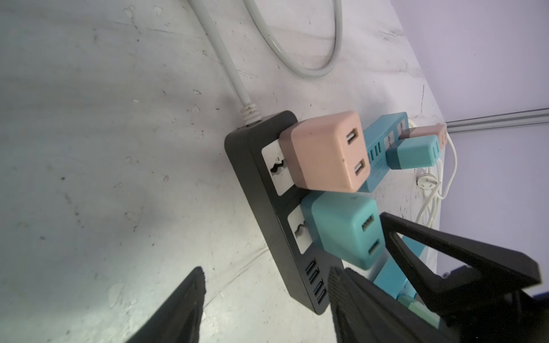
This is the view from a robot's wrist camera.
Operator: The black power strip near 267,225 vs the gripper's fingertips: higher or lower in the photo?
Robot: Higher.
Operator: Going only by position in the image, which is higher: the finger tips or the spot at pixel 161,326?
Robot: The finger tips.
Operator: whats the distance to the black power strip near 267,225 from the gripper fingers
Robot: 54 mm.
